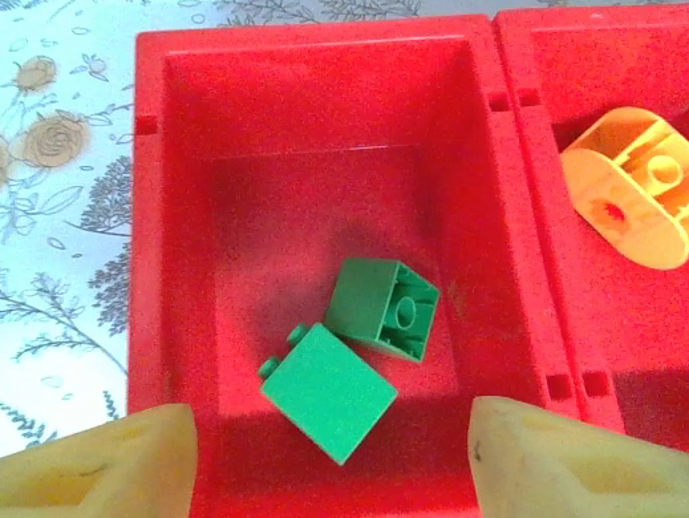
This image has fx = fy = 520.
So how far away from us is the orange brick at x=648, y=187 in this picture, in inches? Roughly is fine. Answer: 8 inches
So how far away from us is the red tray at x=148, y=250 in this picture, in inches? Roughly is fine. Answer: 6 inches
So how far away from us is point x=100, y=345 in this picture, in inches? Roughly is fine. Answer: 8 inches
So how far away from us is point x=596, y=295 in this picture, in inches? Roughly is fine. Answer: 9 inches
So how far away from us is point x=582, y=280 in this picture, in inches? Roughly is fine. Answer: 6 inches
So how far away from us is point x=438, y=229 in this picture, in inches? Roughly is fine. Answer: 9 inches
